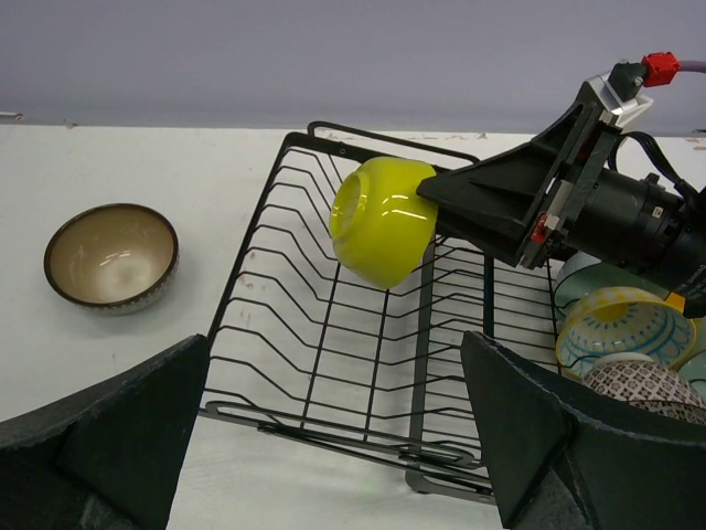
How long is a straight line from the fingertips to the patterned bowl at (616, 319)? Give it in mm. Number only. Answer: 417
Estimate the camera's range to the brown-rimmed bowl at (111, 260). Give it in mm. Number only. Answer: 430
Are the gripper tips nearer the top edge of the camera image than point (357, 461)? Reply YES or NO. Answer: YES
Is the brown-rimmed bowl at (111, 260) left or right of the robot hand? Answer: left
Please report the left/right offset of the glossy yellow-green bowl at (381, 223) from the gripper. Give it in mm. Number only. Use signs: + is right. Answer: 24
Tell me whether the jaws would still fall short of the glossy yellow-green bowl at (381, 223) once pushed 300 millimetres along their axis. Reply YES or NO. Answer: NO
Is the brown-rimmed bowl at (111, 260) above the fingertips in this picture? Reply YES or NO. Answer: YES
